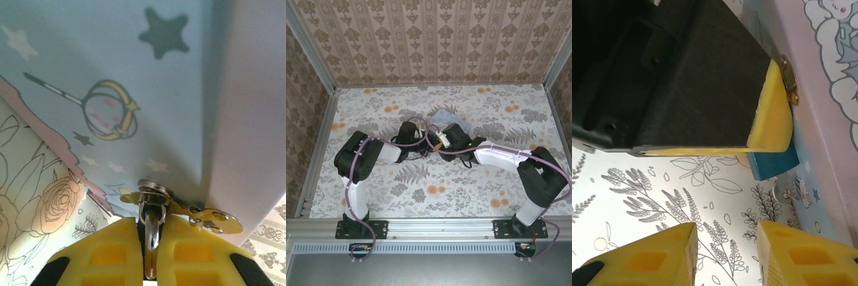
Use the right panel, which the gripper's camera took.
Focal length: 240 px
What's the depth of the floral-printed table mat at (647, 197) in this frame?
That's 159 mm.
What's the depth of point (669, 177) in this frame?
That's 161 mm.
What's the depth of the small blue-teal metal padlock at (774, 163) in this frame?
That's 113 mm.
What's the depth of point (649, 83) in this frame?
That's 78 mm.
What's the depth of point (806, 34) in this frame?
That's 98 mm.
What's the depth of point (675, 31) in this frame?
That's 82 mm.
